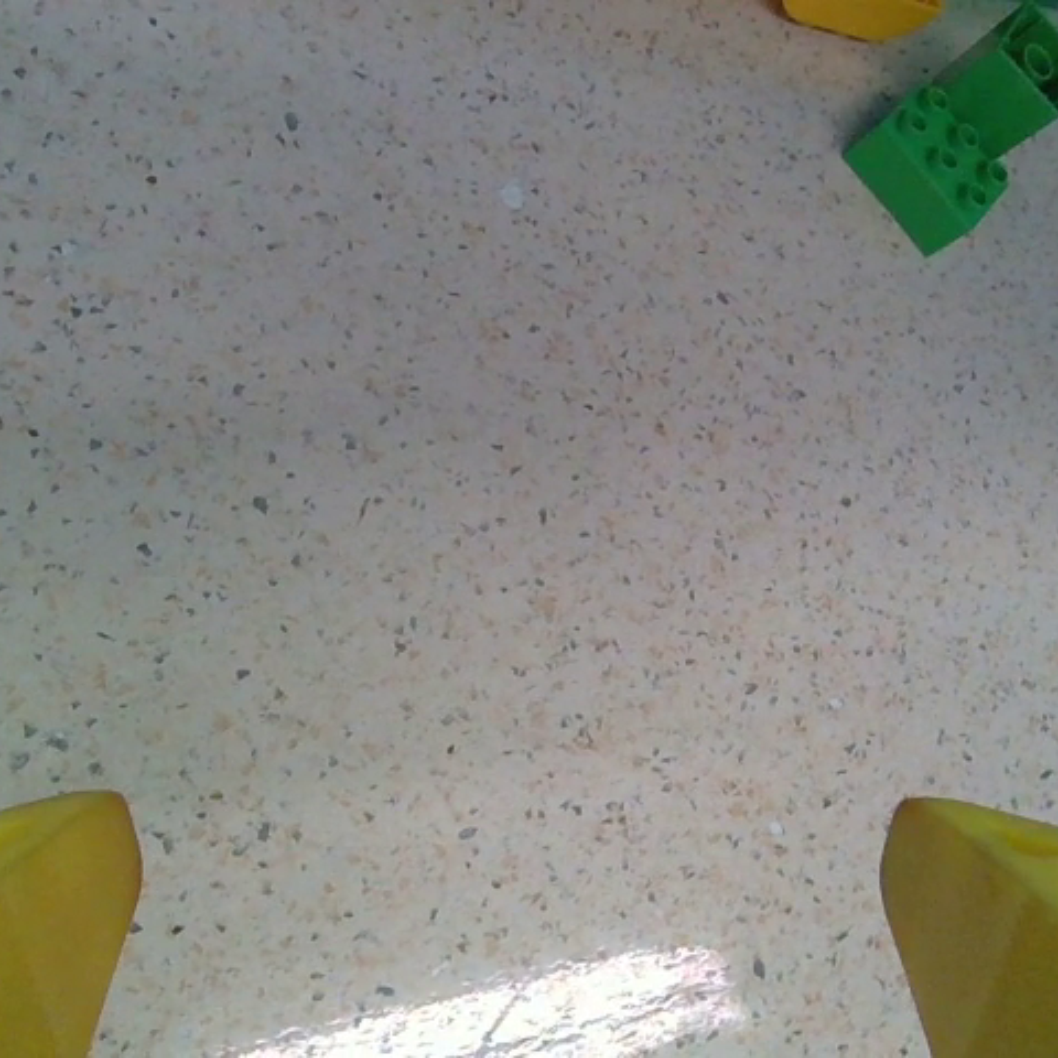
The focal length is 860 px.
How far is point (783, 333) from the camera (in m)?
0.27
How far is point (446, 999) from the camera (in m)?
0.20
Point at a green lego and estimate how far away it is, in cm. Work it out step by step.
Position in the image: (924, 164)
Endpoints: (886, 116), (976, 225)
Size in pixels = √((976 - 886)² + (225 - 116)²) = 141 px
Actual size ≈ 4.8 cm
Depth = focal length × actual size / size in pixels = 860 × 4.8 / 141 = 29.3 cm
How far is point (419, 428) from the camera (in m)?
0.22
